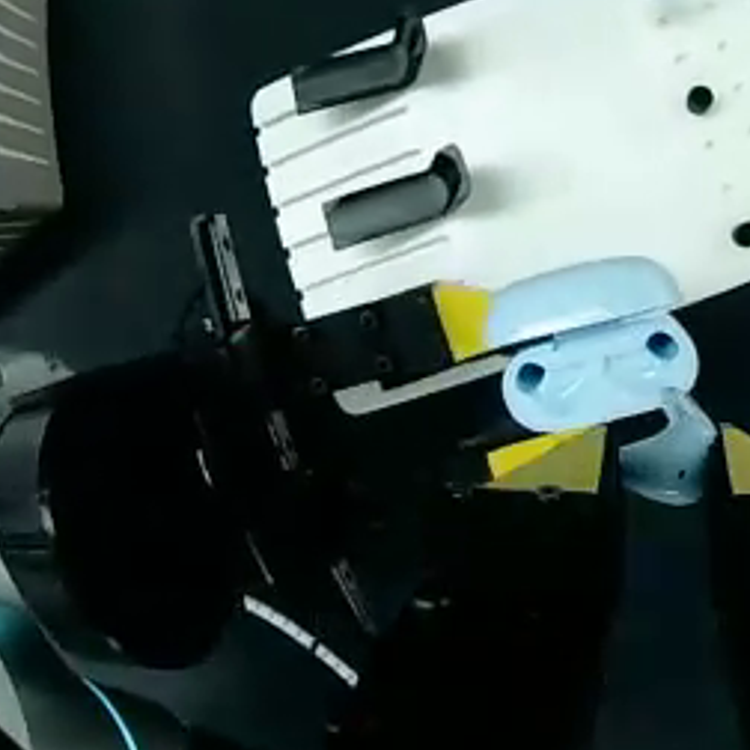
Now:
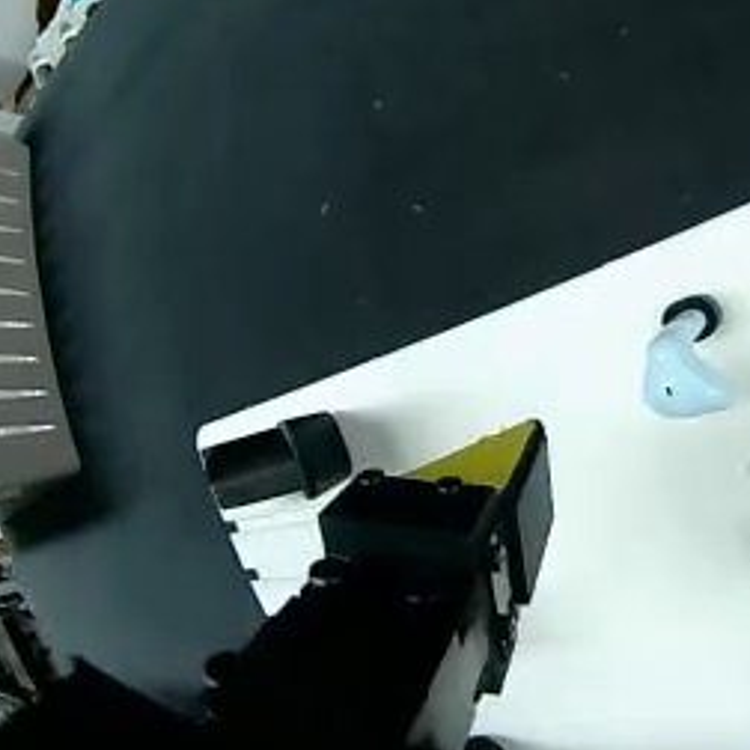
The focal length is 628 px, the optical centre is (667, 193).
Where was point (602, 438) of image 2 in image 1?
[594, 42]
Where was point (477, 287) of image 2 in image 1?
out of view
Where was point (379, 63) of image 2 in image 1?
out of view
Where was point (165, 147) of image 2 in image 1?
out of view
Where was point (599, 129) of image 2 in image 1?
out of view
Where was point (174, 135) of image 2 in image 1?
out of view
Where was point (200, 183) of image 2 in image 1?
out of view
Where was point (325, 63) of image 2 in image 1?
out of view
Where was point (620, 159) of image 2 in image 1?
out of view
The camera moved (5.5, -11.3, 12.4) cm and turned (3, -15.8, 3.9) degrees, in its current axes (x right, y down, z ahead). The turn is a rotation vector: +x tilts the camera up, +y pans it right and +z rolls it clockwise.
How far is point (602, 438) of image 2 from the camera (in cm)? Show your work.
In image 1: (594, 42)
Lens distortion: too large to triangulate
Estimated depth ≈ 14.7 cm
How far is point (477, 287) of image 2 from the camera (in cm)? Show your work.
In image 1: out of view, so can't triangulate
Estimated depth ≈ 16.7 cm
